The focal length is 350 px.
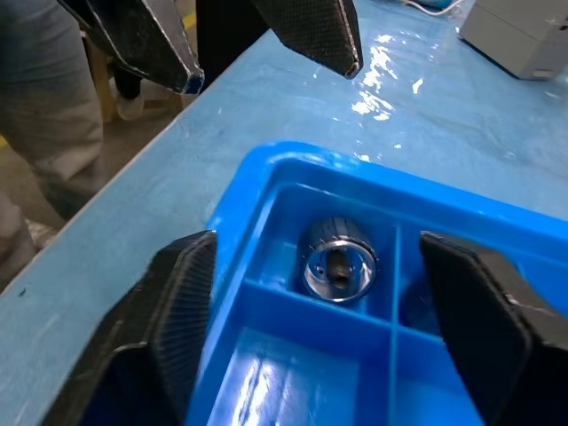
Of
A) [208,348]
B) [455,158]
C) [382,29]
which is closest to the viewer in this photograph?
[208,348]

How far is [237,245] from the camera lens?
11.0 cm

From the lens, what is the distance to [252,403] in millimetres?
123

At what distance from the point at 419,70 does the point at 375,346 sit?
343mm

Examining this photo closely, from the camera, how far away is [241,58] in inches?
12.83

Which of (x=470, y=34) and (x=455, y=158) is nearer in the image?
(x=455, y=158)

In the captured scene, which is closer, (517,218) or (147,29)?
(147,29)

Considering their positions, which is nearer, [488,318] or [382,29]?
[488,318]

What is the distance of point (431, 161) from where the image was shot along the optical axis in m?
0.255

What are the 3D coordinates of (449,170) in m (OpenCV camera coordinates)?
(0.121, -0.031, 0.250)

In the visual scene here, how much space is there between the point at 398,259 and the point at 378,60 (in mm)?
312

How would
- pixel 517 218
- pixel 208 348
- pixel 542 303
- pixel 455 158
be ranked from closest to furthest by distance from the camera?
pixel 542 303 → pixel 208 348 → pixel 517 218 → pixel 455 158

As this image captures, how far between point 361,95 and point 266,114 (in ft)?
0.336

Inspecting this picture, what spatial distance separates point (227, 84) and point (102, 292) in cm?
19.9

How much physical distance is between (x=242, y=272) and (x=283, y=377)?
1.85 inches

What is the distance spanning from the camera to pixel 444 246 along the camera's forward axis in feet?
0.290

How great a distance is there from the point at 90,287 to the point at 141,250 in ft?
0.086

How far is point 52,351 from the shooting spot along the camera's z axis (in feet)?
0.411

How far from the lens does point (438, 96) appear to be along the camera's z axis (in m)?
0.337

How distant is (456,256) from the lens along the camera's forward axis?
0.082 metres

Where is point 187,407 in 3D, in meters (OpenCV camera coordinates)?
(-0.019, 0.039, 0.071)

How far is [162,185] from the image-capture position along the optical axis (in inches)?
7.60

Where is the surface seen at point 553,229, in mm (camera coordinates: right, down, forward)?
(104, 6, 133)
